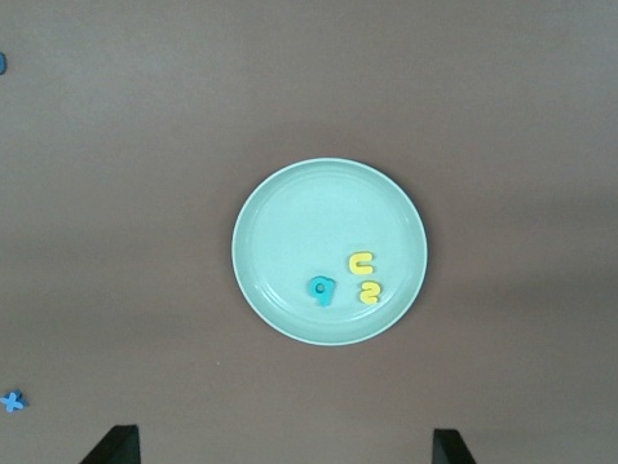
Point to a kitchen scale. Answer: I can't see the kitchen scale here.
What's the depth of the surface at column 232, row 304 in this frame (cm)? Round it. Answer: 56 centimeters
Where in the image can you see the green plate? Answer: column 283, row 198
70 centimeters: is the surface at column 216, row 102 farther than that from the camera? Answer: no
